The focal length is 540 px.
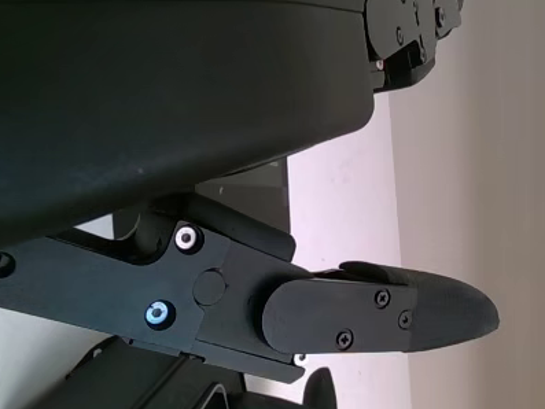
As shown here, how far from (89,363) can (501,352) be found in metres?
0.434

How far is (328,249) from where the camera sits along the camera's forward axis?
381mm

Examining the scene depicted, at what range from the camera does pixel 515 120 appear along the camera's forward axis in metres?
0.447

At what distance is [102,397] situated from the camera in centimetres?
16.1

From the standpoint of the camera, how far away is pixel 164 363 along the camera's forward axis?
0.174 m

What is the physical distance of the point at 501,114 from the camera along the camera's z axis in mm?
453

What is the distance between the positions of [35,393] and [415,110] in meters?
0.411

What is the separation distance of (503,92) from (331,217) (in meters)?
0.197

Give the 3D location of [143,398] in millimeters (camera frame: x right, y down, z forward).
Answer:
(-37, 56, 157)

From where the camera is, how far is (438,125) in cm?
48.6

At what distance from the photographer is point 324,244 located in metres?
0.374

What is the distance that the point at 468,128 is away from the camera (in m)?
0.471

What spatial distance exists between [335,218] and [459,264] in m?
0.181

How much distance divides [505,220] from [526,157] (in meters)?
0.060

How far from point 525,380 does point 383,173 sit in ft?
0.808

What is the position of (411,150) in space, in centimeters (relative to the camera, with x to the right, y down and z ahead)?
(13.1, -5.1, 50.5)

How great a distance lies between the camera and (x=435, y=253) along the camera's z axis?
51.3cm

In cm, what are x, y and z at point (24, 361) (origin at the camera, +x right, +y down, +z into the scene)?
(-7.4, 4.7, 16.6)
